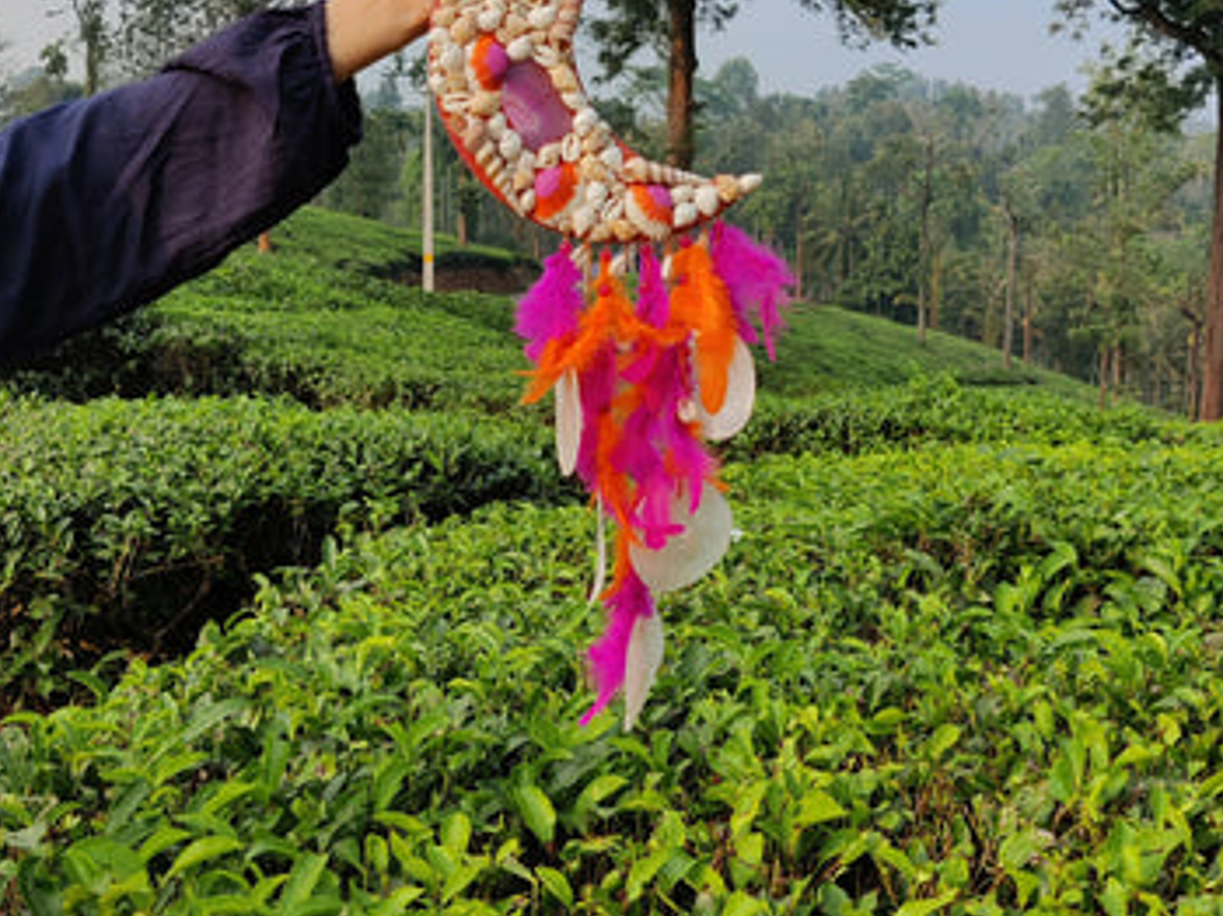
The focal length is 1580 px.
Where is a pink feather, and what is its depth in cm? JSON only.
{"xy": [753, 281], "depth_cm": 107.7}
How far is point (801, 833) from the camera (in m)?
1.259
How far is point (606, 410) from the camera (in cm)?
109.2
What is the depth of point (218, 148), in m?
1.006
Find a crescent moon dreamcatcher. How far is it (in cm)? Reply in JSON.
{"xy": [616, 249], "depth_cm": 104.7}
